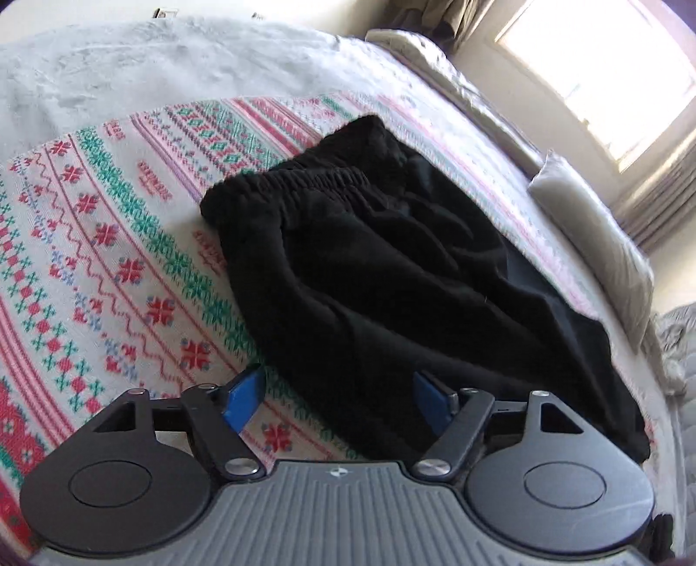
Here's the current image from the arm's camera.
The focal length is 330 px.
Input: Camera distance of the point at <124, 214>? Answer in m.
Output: 0.156m
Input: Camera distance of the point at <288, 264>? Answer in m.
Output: 0.162m
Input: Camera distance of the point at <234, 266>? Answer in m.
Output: 0.164m
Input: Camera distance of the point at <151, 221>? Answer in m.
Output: 0.164m
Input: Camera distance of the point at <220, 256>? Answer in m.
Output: 0.178m
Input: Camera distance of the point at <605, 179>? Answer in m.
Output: 1.605m
